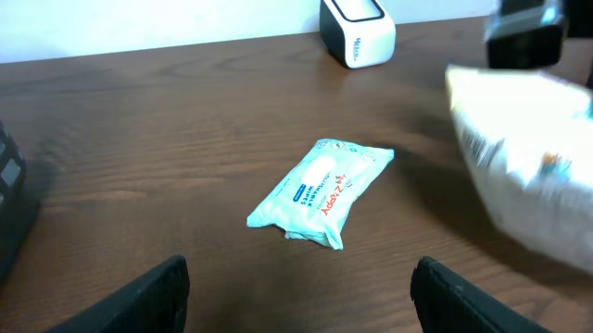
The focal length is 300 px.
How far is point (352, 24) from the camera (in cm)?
43.1
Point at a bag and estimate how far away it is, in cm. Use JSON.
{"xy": [528, 162], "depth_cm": 16.8}
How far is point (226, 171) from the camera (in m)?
0.31
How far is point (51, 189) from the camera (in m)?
0.29
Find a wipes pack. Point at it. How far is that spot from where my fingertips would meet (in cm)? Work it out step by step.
Where the fingertips would meet: at (295, 273), depth ~ 9.5 cm
Wipes pack: at (319, 192), depth ~ 24.9 cm
Forward = object depth - fingertip depth = 24.9 - 9.5 = 15.4 cm
Right of the fingertips ~ 1.8 cm
Down from the fingertips ~ -1.3 cm
Distance = sqrt(forward**2 + right**2 + down**2) = sqrt(15.4**2 + 1.8**2 + (-1.3)**2) = 15.6 cm
